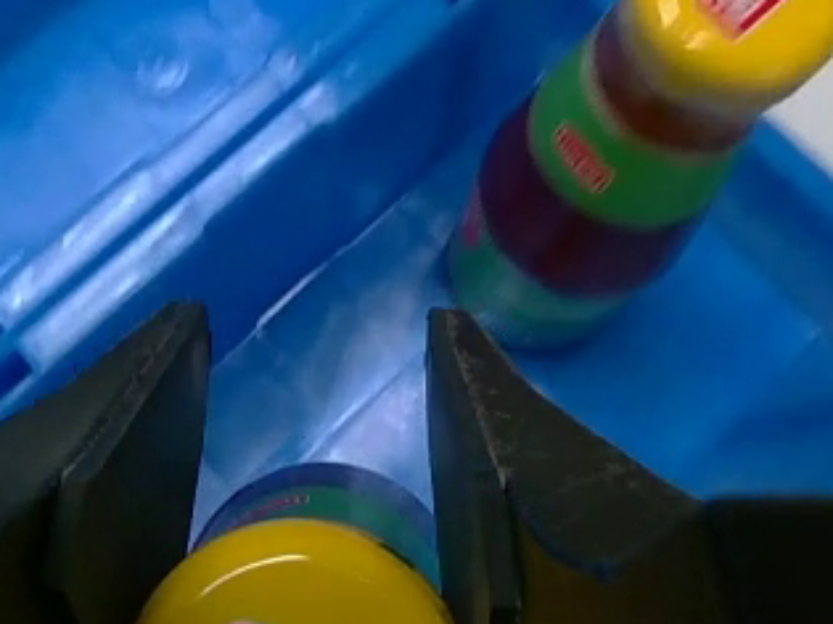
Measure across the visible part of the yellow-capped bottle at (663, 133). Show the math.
Real size: about 3.7 cm
Edge pixels: (566, 58), (723, 179)
Size in the image = sqrt((723 - 566)^2 + (179 - 58)^2) = 198 px
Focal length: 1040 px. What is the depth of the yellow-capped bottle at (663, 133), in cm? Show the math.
Depth = focal length * real size / size in the image = 1040 * 3.7 / 198 = 19.4 cm
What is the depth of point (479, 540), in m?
0.09
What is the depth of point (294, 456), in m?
0.32
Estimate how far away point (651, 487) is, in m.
0.08
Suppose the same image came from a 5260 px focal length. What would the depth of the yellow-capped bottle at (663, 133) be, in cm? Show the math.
Depth = focal length * real size / size in the image = 5260 * 3.7 / 198 = 98.3 cm
